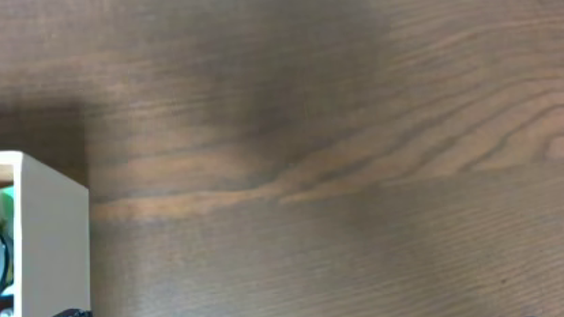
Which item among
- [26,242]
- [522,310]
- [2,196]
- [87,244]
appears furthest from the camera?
[522,310]

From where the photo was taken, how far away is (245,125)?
328 mm

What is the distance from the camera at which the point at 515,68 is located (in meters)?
0.369

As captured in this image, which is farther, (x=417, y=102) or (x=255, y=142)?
(x=417, y=102)

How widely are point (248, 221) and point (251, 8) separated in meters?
0.165

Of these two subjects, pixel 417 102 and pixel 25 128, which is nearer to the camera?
pixel 25 128

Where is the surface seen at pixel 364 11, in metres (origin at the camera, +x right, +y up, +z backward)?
(0.067, 0.119, -0.364)

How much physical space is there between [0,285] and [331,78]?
0.825ft

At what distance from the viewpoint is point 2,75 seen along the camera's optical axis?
12.42 inches

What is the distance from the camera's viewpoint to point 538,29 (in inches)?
15.03

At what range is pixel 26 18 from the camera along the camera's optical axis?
32.8 cm

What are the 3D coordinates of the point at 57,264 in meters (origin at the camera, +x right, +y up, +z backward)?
(-0.122, -0.058, -0.241)

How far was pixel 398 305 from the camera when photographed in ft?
1.012

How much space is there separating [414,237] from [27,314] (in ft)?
0.812

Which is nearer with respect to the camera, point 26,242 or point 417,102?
point 26,242

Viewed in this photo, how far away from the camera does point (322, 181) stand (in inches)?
12.77

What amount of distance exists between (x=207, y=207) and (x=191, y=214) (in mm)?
12

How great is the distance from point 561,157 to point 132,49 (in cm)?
34.9

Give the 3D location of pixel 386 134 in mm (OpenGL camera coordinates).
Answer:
(81, 19, -340)

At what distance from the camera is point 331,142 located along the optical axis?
33.3cm

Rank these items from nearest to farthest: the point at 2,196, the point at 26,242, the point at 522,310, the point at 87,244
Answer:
the point at 26,242
the point at 2,196
the point at 87,244
the point at 522,310

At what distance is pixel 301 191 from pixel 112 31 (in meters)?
0.181

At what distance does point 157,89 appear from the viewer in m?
0.327
